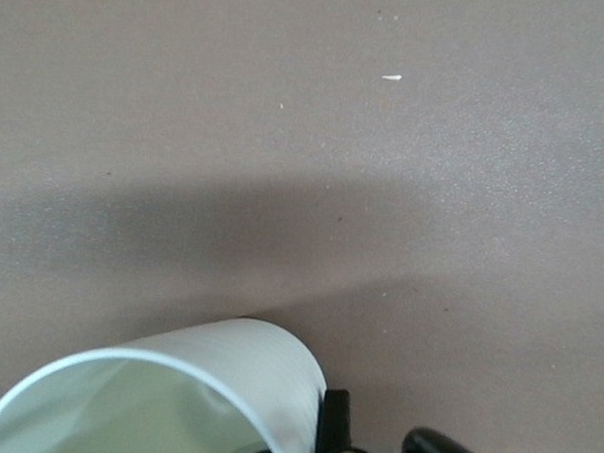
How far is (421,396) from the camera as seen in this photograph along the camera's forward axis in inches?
7.14

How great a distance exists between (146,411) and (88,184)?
81 millimetres

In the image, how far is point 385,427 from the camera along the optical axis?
0.183 m

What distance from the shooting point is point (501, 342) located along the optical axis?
17.7 centimetres

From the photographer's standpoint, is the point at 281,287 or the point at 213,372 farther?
the point at 281,287

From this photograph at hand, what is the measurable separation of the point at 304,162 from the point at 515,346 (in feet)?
0.321

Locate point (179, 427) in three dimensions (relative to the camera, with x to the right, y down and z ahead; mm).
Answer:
(-43, 72, 191)

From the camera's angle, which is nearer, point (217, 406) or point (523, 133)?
point (523, 133)

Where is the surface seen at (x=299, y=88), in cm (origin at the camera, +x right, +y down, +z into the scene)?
(0.0, -4.7, 18.0)

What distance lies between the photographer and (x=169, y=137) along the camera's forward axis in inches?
7.33

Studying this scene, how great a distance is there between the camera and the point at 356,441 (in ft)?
0.607

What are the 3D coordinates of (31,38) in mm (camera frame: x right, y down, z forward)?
(-93, -65, 190)

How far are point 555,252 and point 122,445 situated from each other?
0.156 metres

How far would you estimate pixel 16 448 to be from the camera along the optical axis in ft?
0.445

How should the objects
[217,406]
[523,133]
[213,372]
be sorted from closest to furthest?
[213,372] < [523,133] < [217,406]

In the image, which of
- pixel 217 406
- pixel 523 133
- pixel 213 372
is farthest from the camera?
pixel 217 406

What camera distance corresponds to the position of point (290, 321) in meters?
0.185

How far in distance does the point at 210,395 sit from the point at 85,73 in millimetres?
123

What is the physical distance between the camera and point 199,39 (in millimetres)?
183

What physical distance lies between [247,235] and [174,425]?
0.072 metres

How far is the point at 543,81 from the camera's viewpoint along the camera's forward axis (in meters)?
0.171

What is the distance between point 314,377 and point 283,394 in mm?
38
